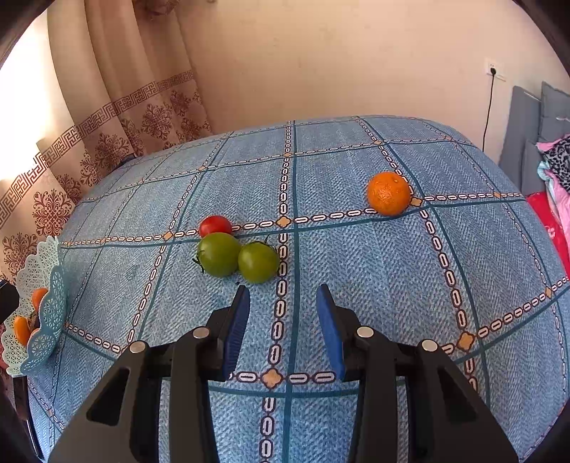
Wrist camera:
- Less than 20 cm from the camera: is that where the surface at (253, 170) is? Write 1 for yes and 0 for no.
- 0
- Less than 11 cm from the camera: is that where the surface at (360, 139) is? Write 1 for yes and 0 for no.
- 0
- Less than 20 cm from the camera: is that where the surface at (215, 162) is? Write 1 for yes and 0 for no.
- 0
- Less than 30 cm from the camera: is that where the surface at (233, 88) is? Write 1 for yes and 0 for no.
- 0
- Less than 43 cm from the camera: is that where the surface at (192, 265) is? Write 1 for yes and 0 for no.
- 1
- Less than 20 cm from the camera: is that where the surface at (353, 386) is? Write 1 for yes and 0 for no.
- 1
